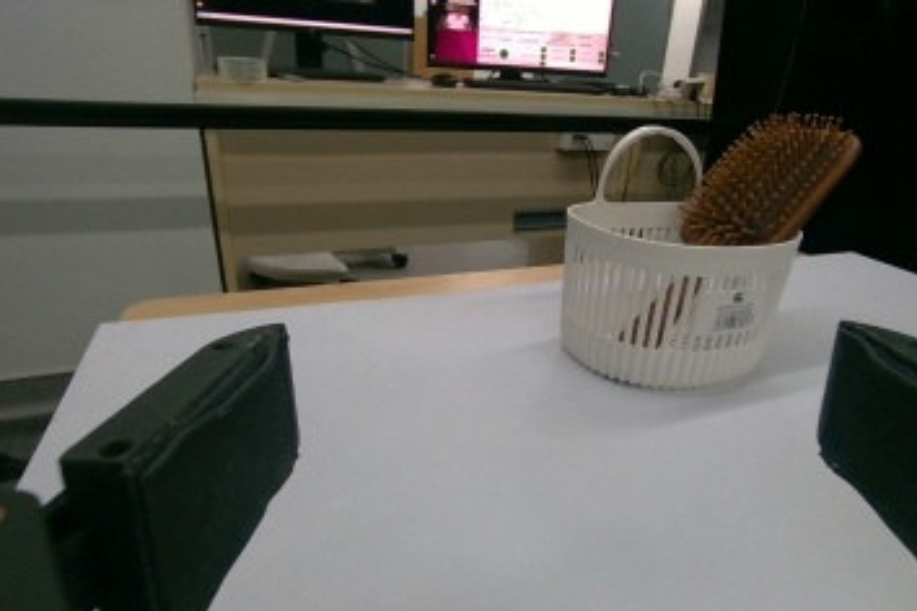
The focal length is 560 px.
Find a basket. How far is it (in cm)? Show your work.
Pixel: (667, 311)
Edge pixels: (567, 229), (779, 300)
Apparent span = sqrt((779 - 567)**2 + (300 - 229)**2) = 224 px
Real span ~ 14.3 cm
Distance from the camera = focal length * real span / apparent span = 560 * 14.3 / 224 = 35.8 cm
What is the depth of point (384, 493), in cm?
26.7
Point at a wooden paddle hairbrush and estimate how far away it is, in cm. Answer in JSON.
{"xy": [770, 179], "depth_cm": 38.4}
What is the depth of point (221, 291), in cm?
139.4
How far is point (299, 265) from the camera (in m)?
1.976
